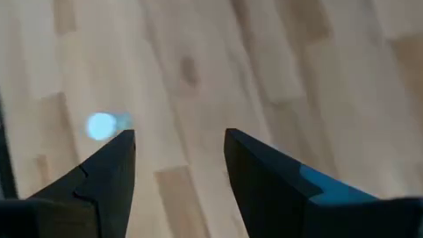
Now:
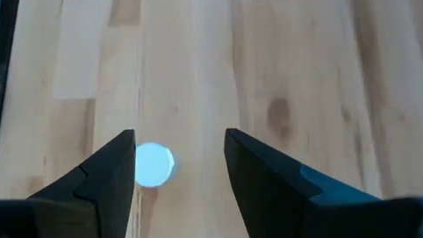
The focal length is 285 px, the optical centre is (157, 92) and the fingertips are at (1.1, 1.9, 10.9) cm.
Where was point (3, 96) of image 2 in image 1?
out of view
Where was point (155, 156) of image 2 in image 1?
[102, 122]
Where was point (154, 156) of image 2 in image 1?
[101, 122]
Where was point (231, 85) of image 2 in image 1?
[151, 57]
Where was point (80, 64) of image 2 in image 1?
[45, 69]
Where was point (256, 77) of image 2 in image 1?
[167, 46]
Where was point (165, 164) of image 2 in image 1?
[109, 124]
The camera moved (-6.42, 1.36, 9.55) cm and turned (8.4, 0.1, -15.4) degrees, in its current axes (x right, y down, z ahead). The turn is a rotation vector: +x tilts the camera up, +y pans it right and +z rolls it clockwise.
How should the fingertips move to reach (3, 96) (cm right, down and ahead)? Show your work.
Match in image 1: out of view, so can't triangulate
Depth by eye ~ 27.4 cm
Right of the camera = (x - centre x) * depth / focal length = (3 - 157) * 27.4 / 285 = -14.8 cm
Down from the camera = (y - centre y) * depth / focal length = (96 - 92) * 27.4 / 285 = 0.4 cm
From the fingertips = (right, down, depth) - fingertips = (-14.8, 0.4, 27.4) - (1.1, 1.9, 10.9) = (-15.9, -1.5, 16.5) cm
Between the fingers? no
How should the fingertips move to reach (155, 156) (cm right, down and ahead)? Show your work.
Match in image 1: (102, 122)
Lens distortion: small
Without the rotation = (102, 122) rotated by (-8.4, -0.1, 15.4) degrees = (88, 148)
Disparity in x = 88 - 155 = -67 px
Pixels from centre = 88 - 157 = -69 px
Depth = (focal length * move right - pixels from centre * move ahead) / disparity = (285 * (-6.42) - (-69) * 9.55) / (-67) = (-1829.7 - (-658.95)) / (-67) = -1170.75 / (-67) = 17.5 cm
Right of the camera = (x - centre x) * depth / focal length = (155 - 157) * 17.5 / 285 = -0.1 cm
Down from the camera = (y - centre y) * depth / focal length = (156 - 92) * 17.5 / 285 = 3.9 cm
From the fingertips = (right, down, depth) - fingertips = (-0.1, 3.9, 17.5) - (1.1, 1.9, 10.9) = (-1.2, 2.0, 6.6) cm
Between the fingers? no
